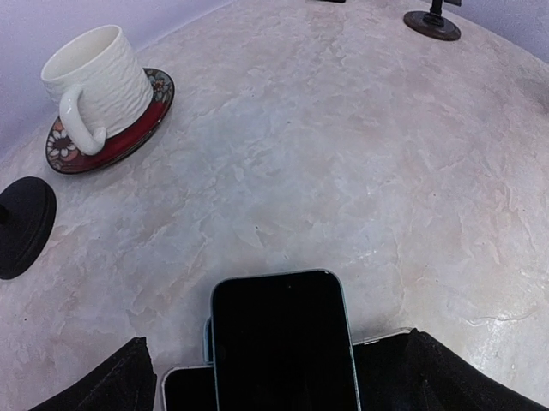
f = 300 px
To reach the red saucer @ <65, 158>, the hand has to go left.
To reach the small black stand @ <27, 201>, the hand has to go left.
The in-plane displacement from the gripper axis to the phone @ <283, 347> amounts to 0.3 cm to the right and 4.0 cm down.
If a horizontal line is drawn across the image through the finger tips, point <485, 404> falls below it.
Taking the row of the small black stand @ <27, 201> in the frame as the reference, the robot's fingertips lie below it.
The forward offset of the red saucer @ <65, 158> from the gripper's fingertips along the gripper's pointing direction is 19.3 cm.
